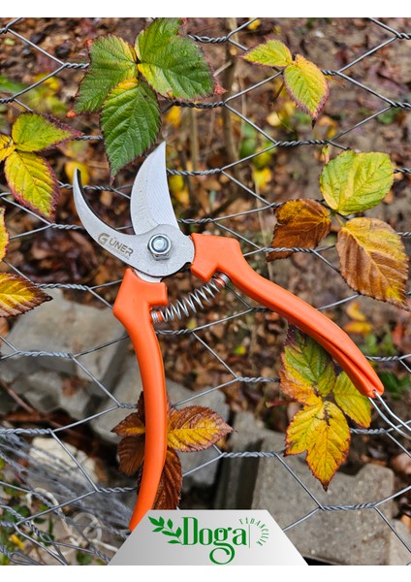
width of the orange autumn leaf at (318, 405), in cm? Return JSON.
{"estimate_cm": 4.5}
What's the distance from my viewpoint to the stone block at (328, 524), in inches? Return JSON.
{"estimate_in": 23.0}
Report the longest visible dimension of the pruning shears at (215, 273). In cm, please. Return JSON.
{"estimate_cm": 20.0}
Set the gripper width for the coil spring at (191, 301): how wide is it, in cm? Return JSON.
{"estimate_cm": 1.0}
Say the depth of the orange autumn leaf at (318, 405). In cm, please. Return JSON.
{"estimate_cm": 47.4}
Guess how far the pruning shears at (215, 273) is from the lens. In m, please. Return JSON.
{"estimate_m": 0.466}
